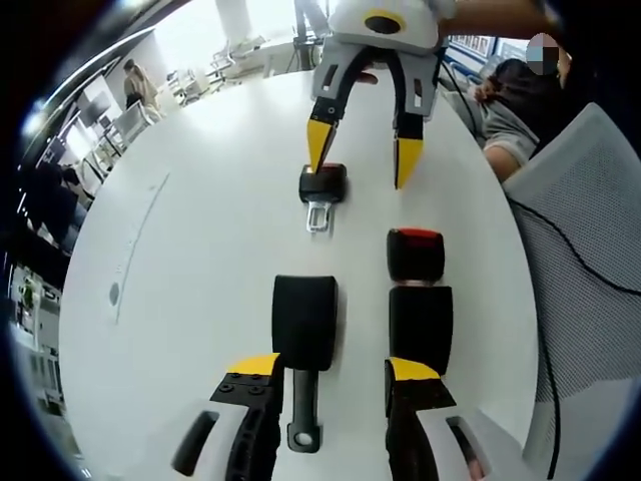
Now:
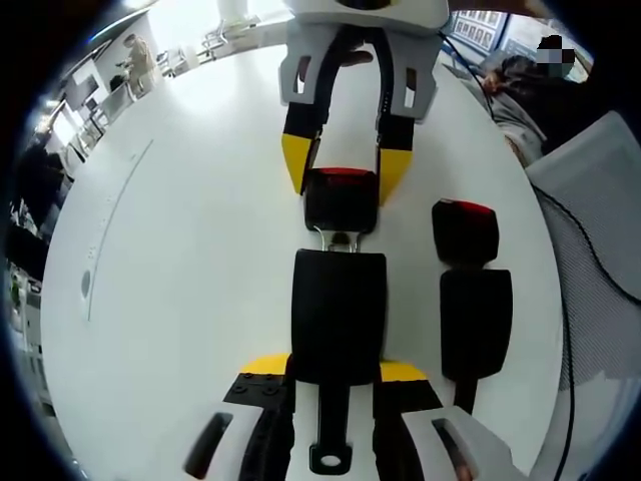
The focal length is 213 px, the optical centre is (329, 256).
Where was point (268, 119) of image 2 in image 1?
[264, 161]
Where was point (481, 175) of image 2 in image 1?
[449, 198]
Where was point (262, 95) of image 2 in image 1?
[261, 136]
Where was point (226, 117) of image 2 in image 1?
[231, 158]
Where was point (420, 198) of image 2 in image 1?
[381, 227]
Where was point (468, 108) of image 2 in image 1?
[449, 130]
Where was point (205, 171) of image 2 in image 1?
[215, 208]
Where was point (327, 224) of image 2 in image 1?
moved
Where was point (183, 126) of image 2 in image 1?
[196, 164]
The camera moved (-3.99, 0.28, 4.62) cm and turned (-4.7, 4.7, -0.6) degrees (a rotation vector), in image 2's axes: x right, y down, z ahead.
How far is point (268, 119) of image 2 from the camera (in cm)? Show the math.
Match in image 1: (264, 161)
Lens distortion: too large to triangulate
Depth ≈ 19.8 cm
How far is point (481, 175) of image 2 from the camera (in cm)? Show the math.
Match in image 1: (449, 198)
Lens distortion: too large to triangulate
Depth ≈ 17.5 cm
